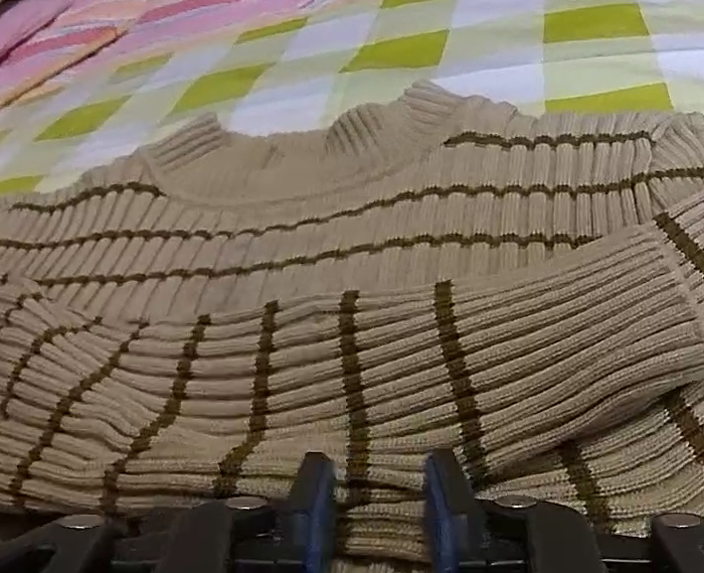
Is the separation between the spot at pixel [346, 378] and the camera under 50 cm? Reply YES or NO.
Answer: YES
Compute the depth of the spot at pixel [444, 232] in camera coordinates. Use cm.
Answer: 26.0
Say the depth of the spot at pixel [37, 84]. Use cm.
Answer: 65.3
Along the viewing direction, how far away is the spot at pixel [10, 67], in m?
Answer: 0.753
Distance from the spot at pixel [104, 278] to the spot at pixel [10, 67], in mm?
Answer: 583
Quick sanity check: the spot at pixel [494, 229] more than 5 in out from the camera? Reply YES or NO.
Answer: YES
